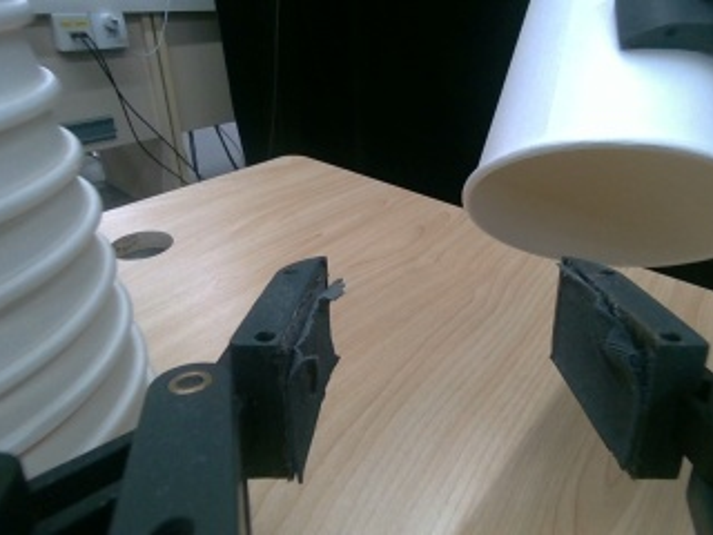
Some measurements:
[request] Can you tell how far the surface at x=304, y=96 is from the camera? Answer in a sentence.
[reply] The distance between the camera and the surface at x=304, y=96 comes out to 142.7 centimetres.
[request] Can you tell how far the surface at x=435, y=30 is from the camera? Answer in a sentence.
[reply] The distance between the camera and the surface at x=435, y=30 comes out to 115.2 centimetres.
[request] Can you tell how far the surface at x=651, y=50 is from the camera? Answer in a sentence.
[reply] The distance between the camera and the surface at x=651, y=50 comes out to 11.9 centimetres.
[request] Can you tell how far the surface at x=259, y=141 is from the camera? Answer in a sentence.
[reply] The distance between the camera and the surface at x=259, y=141 comes out to 148.3 centimetres.
